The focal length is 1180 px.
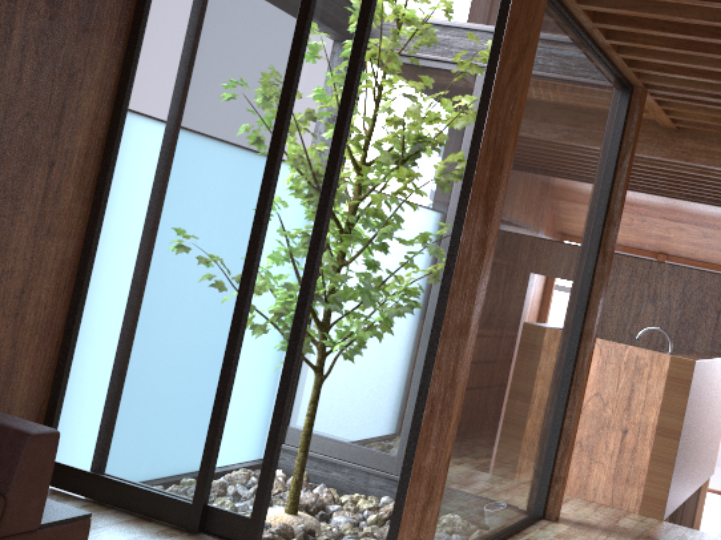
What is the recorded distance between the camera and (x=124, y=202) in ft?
15.6

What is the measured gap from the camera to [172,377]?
462cm

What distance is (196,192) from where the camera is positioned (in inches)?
182

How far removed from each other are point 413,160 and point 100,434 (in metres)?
1.79

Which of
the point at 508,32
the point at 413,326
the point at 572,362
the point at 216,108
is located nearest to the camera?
the point at 508,32

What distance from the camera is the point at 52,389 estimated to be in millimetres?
4807

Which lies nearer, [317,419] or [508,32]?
[508,32]

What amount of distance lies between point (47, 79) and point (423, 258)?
2616 millimetres

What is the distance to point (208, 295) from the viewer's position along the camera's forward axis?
458cm

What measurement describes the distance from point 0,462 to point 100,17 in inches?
74.3

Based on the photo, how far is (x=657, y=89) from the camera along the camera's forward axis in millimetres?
5993

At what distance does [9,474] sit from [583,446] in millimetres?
4145

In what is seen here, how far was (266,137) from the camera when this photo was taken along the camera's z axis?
452cm

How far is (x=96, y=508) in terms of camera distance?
4619mm

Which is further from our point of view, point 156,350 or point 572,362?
point 572,362

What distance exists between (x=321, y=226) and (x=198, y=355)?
27.1 inches

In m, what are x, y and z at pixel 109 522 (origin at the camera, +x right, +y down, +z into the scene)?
(-0.92, 0.93, 4.47)

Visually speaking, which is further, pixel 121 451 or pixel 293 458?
pixel 293 458

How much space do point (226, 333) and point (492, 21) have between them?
274 centimetres

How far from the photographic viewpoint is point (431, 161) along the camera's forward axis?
6473 millimetres

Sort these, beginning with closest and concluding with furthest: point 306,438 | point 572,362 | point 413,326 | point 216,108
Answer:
1. point 216,108
2. point 306,438
3. point 572,362
4. point 413,326

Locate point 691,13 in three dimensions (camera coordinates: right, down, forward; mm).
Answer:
(1258, -976, 4384)

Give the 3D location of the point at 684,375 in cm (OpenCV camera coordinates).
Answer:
(186, 61, 667)
